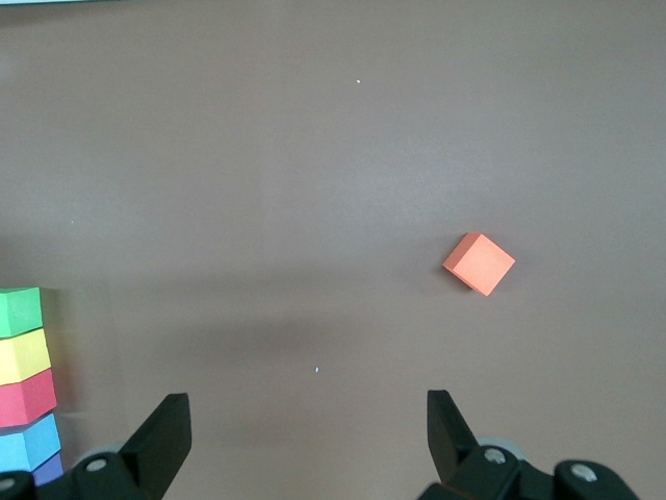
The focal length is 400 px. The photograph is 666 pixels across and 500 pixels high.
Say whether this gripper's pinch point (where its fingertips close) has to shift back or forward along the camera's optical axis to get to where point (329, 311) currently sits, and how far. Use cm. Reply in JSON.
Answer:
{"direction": "forward", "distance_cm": 43.8}

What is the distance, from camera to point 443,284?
59.5cm

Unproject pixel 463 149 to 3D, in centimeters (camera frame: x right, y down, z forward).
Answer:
(18.5, -14.7, 58.0)

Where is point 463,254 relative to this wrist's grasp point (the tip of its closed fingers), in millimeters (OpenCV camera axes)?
(183, -56, 376)

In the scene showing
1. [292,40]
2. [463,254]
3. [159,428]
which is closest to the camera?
[159,428]

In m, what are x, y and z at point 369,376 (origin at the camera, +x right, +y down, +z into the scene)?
(0.052, 0.188, 0.607)

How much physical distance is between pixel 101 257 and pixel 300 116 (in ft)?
1.204

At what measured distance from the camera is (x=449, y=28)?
1.864 ft

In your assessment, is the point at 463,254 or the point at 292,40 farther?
the point at 292,40

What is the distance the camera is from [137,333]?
2.008ft

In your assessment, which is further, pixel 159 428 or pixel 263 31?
pixel 263 31

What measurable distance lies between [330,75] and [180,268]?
0.359m

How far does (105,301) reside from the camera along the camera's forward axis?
61.0cm

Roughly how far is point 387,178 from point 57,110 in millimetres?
499

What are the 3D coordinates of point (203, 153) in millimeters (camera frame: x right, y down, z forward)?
(-194, -144, 591)

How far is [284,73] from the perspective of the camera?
0.579 meters

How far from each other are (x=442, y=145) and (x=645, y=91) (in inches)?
11.60

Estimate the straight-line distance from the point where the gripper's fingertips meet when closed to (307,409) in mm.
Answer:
486

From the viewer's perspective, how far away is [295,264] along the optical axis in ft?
1.964

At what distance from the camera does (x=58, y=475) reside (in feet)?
2.038

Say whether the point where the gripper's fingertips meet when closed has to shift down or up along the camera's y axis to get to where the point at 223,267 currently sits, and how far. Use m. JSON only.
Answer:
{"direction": "up", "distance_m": 0.037}

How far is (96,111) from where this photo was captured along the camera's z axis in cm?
59.1

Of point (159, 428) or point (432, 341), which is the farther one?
point (432, 341)

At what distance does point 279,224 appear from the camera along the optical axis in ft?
1.952

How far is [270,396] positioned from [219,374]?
0.085 m

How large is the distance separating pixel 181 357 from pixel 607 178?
2.242 ft

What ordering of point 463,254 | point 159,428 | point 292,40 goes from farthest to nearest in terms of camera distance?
point 292,40, point 463,254, point 159,428
